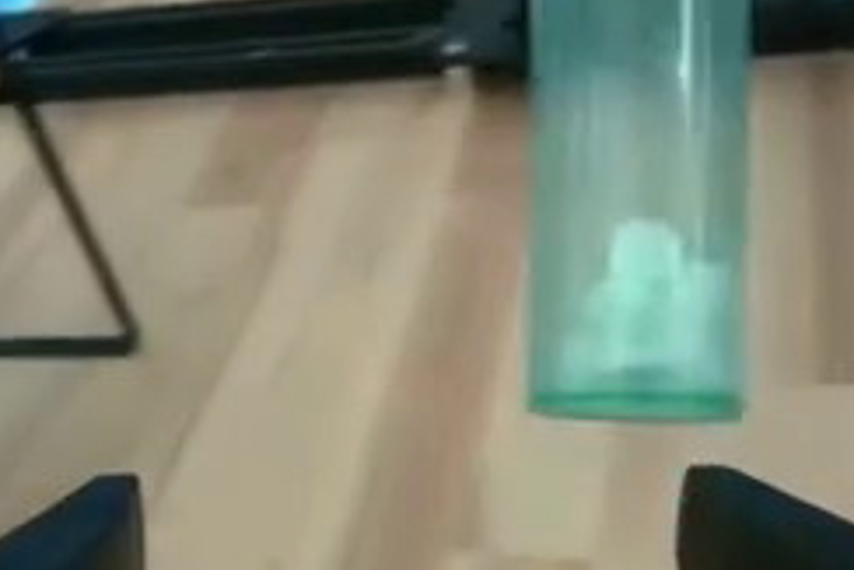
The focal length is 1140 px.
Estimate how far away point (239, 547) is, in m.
0.39
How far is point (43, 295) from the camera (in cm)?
53.5
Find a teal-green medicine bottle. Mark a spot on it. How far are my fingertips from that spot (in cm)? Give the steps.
Where the fingertips would meet: at (410, 524), depth ~ 11.0 cm
Teal-green medicine bottle: at (638, 141), depth ~ 11.3 cm
Forward = object depth - fingertip depth = 11.3 - 11.0 = 0.3 cm
Right of the fingertips ~ 2.3 cm
Down from the fingertips ~ -3.7 cm
Distance = sqrt(forward**2 + right**2 + down**2) = sqrt(0.3**2 + 2.3**2 + (-3.7)**2) = 4.4 cm
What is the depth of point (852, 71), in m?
0.51
